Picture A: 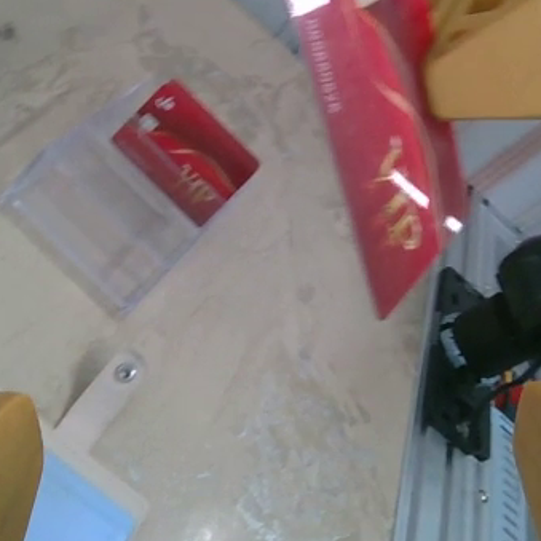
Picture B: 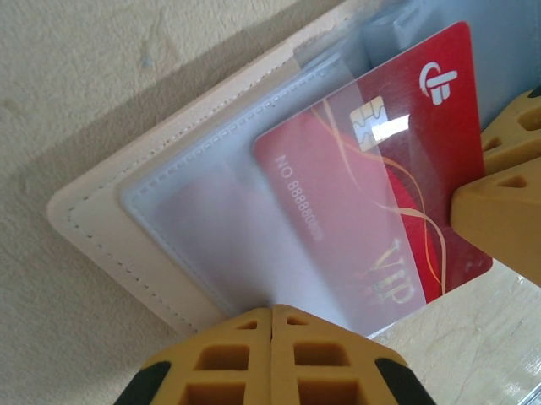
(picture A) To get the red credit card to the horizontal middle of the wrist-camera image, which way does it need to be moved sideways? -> Right.
